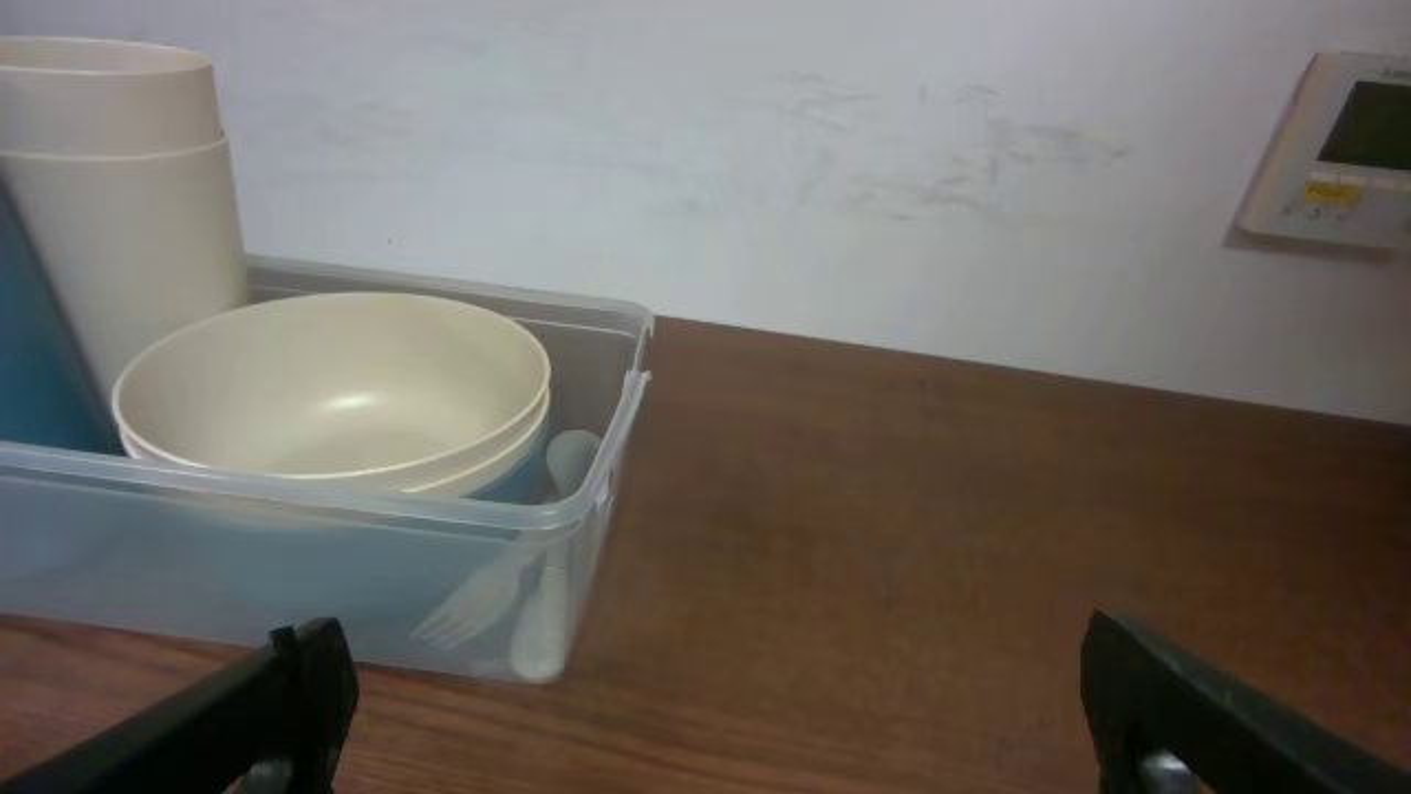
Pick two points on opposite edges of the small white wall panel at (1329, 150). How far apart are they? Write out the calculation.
Actual size ≈ 13.0 cm
Edge pixels: (1323, 240), (1336, 51)
Size in the image = √((1336 − 1323)² + (240 − 51)²) = 189 px
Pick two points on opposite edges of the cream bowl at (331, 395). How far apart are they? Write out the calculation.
Actual size ≈ 17.1 cm
Edge pixels: (132, 363), (548, 409)
Size in the image = √((548 − 132)² + (409 − 363)²) = 419 px
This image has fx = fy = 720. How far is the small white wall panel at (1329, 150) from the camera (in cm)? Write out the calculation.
Depth = focal length × actual size ÷ size in the image = 720 × 13.0 ÷ 189 = 49.5 cm
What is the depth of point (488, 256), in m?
0.646
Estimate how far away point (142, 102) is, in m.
0.276
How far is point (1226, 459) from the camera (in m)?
0.517
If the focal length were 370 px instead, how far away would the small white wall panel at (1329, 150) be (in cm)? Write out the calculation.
Depth = focal length × actual size ÷ size in the image = 370 × 13.0 ÷ 189 = 25.4 cm
